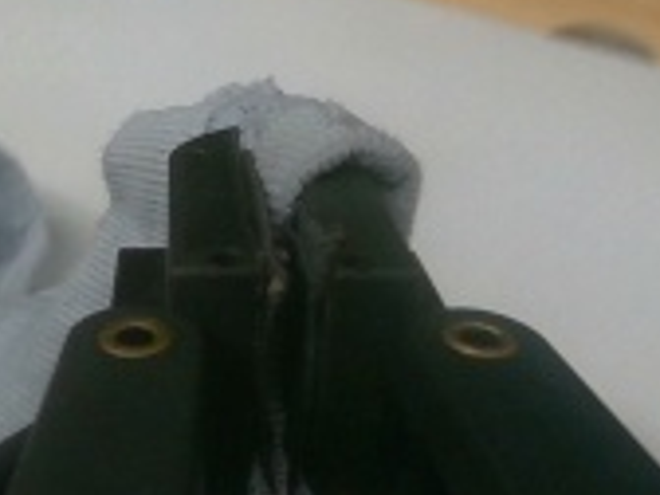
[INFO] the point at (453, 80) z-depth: 332 mm
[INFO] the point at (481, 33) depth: 348 mm
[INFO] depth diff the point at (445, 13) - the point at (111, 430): 293 mm
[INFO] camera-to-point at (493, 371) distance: 73 mm
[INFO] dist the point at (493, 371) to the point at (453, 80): 271 mm
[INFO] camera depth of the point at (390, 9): 356 mm
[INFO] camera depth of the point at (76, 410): 63 mm
